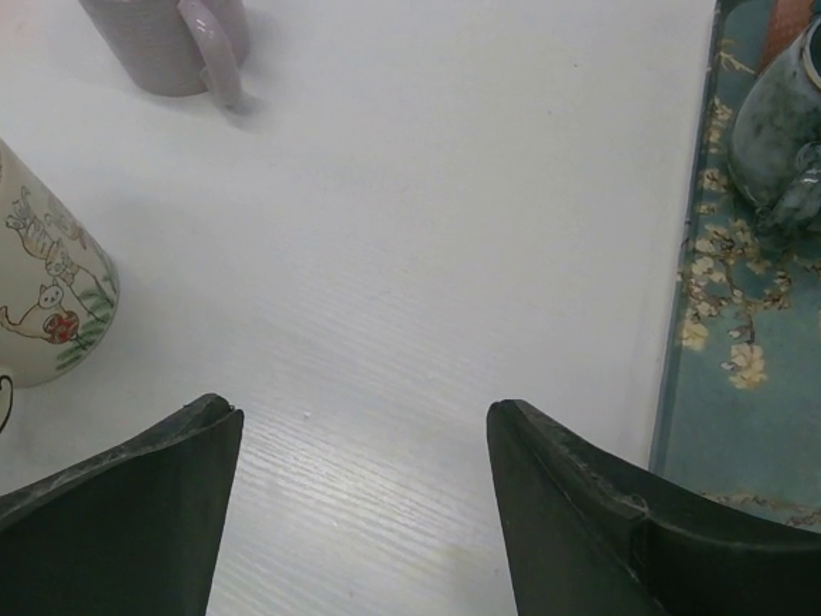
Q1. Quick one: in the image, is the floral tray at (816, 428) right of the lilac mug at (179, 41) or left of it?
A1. right

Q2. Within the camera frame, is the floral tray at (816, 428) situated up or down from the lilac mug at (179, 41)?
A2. down

